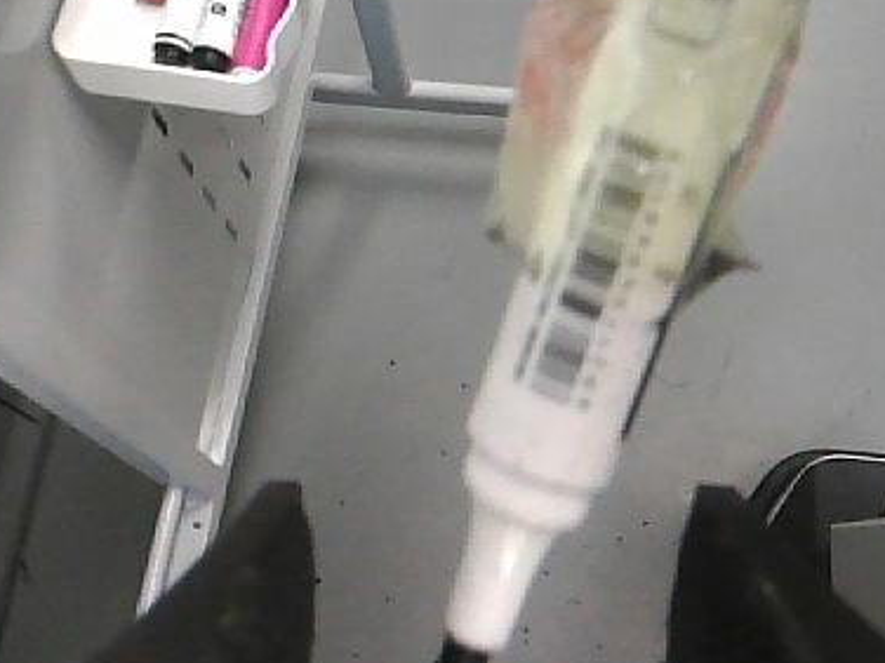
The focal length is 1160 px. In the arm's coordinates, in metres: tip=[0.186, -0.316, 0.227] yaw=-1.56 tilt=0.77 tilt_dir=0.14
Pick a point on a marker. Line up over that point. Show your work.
Marker: at (648, 189)
Going straight down, the gripper lands at: (491, 567)
Error right in the image ≈ 0.015 m
Error up in the image ≈ 0.027 m
Image right, in the arm's axes = (cos(yaw), sin(yaw)) = (cos(-1.56), sin(-1.56)) = (0.011, -1.000)
Image up, in the arm's axes = (-sin(yaw), cos(yaw)) = (1.000, 0.011)
Move = error right × image right + error up × image up = 0.015 × (0.011, -1.000) + 0.027 × (1.000, 0.011) = (0.027, -0.015) m
Goal = tip + move = (0.186, -0.316) + (0.027, -0.015) = (0.213, -0.331) m
Length of the move = √(0.027² + (-0.015)²) = 0.031 m
Lined up already (within 0.02 m)? 0.031 ≥ 0.02, so no
